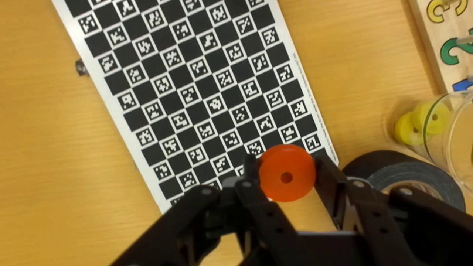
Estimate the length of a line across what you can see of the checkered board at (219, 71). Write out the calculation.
Real size: about 19.9 cm
Edge pixels: (110, 114), (292, 44)
Apparent size = sqrt((292 - 110)^2 + (114 - 44)^2) = 195 px
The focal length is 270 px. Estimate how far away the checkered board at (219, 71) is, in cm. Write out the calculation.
Depth = focal length * real size / apparent size = 270 * 19.9 / 195 = 27.6 cm
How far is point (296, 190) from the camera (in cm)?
16.3
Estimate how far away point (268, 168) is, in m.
0.160
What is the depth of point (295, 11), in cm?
28.1
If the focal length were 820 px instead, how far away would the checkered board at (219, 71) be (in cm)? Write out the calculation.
Depth = focal length * real size / apparent size = 820 * 19.9 / 195 = 83.7 cm
